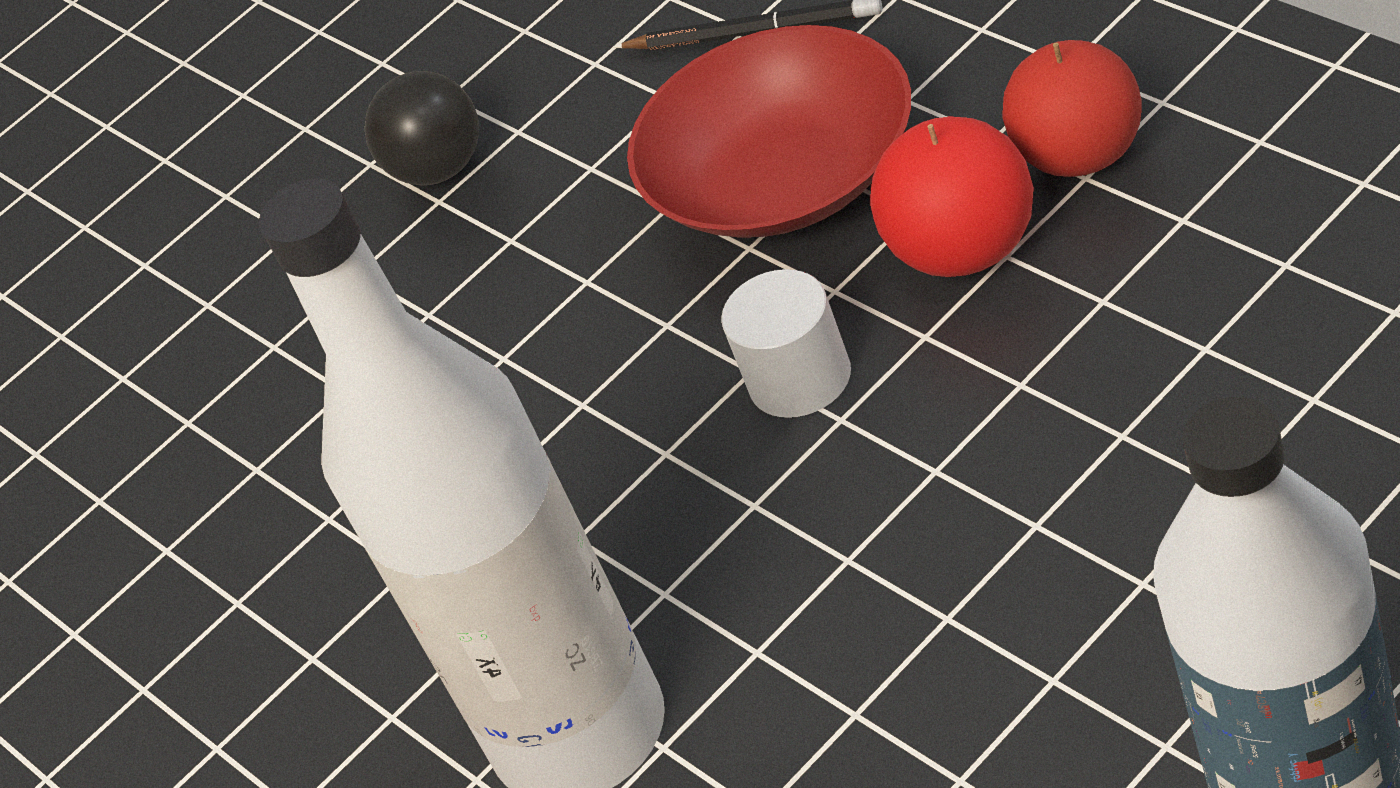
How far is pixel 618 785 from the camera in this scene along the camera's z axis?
1.127 meters

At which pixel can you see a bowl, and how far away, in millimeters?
(769, 130), 1363 millimeters

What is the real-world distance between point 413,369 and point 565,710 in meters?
0.176

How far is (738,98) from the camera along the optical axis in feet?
4.496

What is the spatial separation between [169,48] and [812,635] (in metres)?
0.605

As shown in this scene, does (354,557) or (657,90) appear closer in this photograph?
(354,557)

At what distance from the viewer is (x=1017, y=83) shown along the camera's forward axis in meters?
1.263

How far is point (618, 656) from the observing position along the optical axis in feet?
3.606

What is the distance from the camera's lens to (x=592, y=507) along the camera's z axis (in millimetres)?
1234

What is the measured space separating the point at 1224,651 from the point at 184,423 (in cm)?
61.1

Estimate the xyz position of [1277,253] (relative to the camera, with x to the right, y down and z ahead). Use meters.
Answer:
(0.251, -0.061, 1.220)

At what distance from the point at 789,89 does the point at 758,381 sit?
20.3 cm

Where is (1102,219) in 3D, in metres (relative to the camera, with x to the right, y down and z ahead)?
(0.181, -0.079, 1.264)

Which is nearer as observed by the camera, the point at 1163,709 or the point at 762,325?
the point at 1163,709

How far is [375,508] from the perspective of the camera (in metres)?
1.002

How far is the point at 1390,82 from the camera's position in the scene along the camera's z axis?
4.170ft

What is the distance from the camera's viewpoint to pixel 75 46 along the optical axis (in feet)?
5.200

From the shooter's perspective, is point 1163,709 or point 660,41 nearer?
point 1163,709
